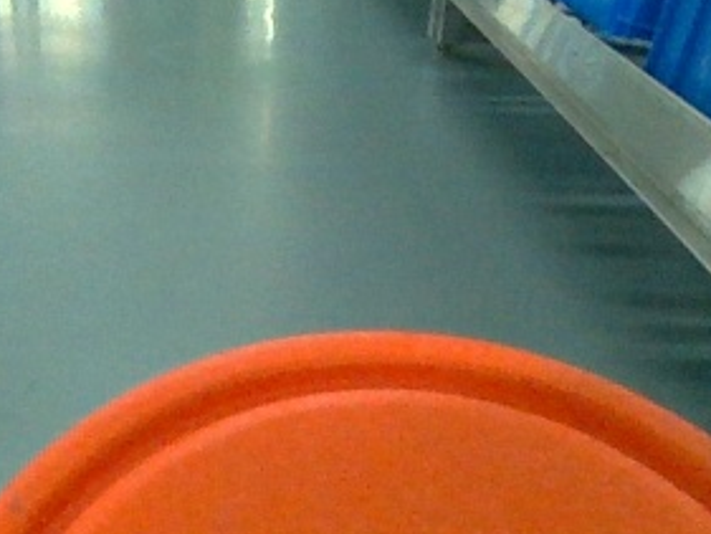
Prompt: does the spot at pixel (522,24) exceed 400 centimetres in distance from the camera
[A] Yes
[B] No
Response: [B] No

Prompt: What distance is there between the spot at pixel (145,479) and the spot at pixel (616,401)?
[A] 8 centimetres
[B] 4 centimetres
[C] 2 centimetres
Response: [B] 4 centimetres

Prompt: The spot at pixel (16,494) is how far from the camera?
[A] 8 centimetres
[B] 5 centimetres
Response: [A] 8 centimetres

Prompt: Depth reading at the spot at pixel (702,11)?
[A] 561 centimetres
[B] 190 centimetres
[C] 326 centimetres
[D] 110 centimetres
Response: [D] 110 centimetres

